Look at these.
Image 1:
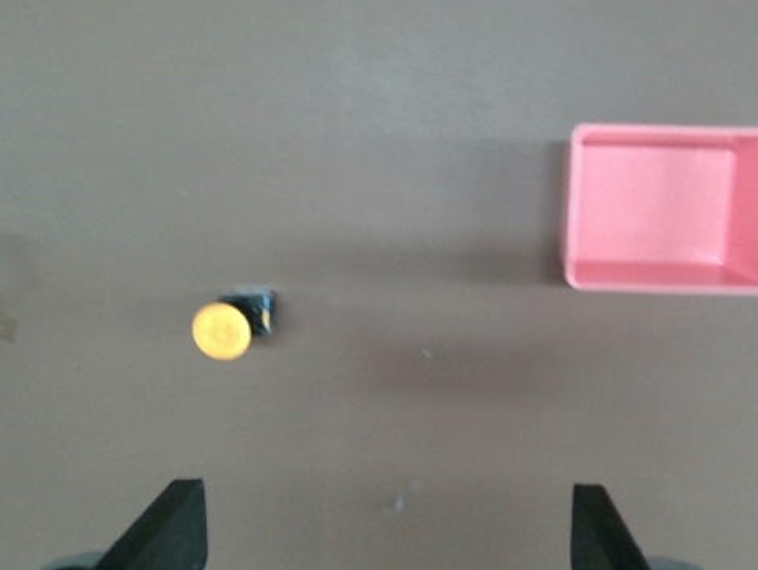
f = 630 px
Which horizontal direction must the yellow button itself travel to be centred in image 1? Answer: right
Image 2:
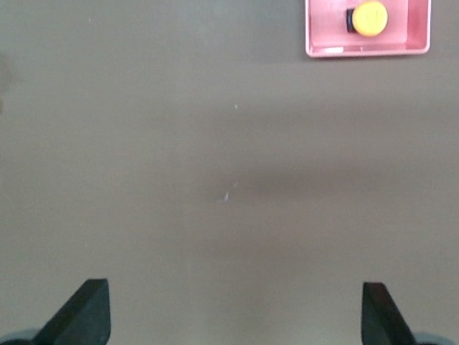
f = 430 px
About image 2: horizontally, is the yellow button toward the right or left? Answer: right
